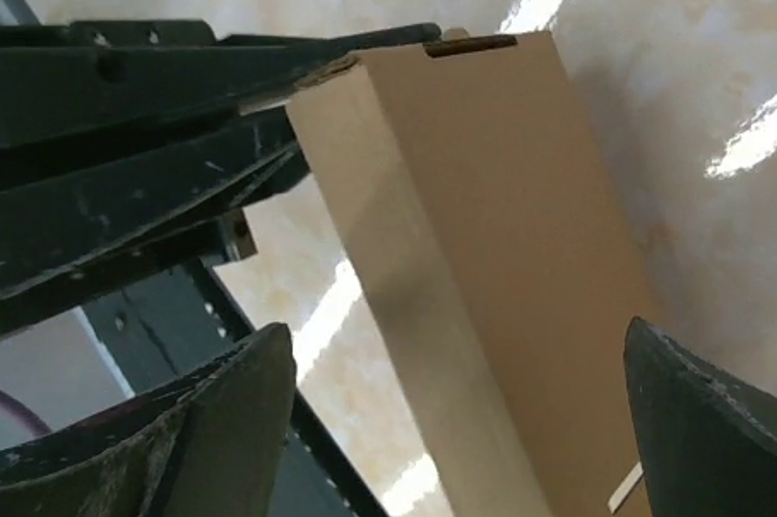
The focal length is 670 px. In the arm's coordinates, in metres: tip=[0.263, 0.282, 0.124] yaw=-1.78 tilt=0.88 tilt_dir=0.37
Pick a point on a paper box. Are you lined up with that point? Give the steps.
Paper box: at (452, 151)
Spot straight below the gripper: (476, 330)
Error right in the picture ≈ -0.012 m
Error up in the picture ≈ 0.039 m
Picture right, in the arm's axes = (cos(yaw), sin(yaw)) = (cos(-1.78), sin(-1.78)) = (-0.208, -0.978)
Picture up, in the arm's axes = (-sin(yaw), cos(yaw)) = (0.978, -0.208)
Move = error right × picture right + error up × picture up = -0.012 × (-0.208, -0.978) + 0.039 × (0.978, -0.208) = (0.041, 0.004) m
Target = tip + move = (0.263, 0.282) + (0.041, 0.004) = (0.304, 0.286) m
Distance to move = √(0.041² + 0.004²) = 0.041 m
Lined up (within 0.02 m)? 0.041 ≥ 0.02, so no
